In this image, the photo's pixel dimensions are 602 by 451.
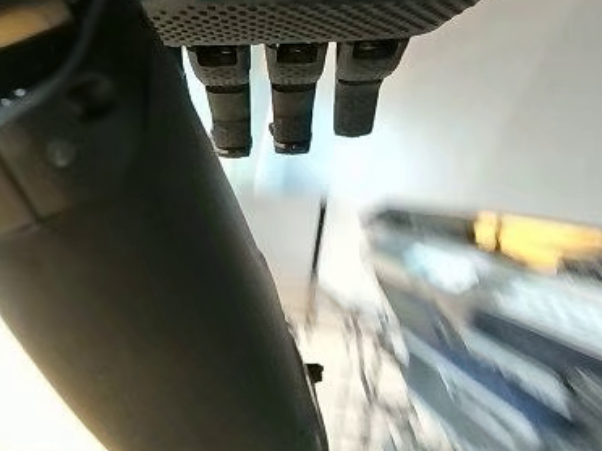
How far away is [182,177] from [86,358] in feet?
0.09

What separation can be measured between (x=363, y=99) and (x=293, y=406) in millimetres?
96

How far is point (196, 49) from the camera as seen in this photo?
0.409 ft

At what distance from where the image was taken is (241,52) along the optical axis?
130 millimetres

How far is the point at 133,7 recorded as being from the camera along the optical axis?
0.177 feet

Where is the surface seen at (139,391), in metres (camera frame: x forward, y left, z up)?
(0.068, 0.023, -0.024)

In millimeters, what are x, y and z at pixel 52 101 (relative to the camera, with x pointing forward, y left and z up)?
(47, 25, 13)

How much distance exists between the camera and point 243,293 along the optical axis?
0.243 feet

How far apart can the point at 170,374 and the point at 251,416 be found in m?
0.02

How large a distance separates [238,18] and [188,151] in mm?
26

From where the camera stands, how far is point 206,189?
66 mm

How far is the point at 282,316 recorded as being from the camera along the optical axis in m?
0.09

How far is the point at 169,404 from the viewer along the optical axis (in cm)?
7.1

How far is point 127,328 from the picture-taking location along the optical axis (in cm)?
6.2

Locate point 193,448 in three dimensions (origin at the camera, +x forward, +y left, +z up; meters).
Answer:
(0.079, 0.018, -0.037)

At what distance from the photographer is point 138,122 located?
53 mm

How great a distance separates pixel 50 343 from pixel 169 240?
0.073 feet
